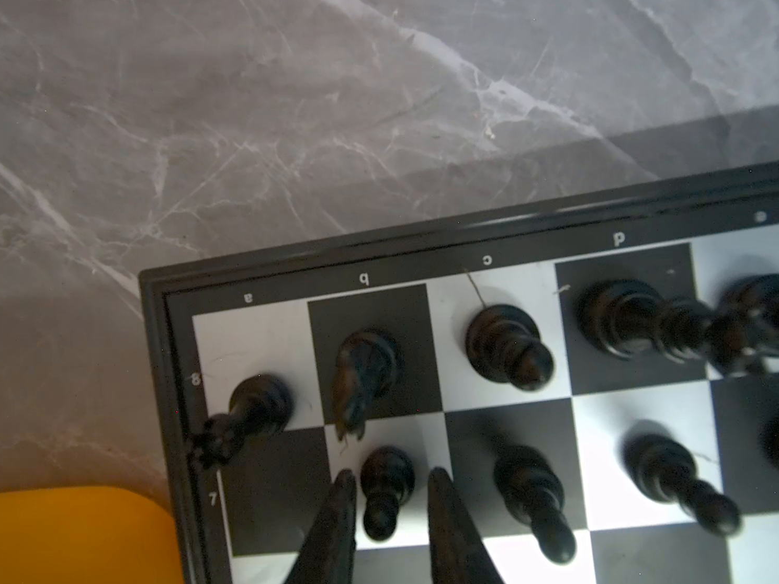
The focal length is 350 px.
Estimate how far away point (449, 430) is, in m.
0.10
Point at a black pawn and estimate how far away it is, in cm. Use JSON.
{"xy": [387, 485], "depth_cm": 9.3}
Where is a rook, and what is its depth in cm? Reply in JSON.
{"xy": [256, 403], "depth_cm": 9.5}
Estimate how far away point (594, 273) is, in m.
0.10
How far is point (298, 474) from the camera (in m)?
0.11
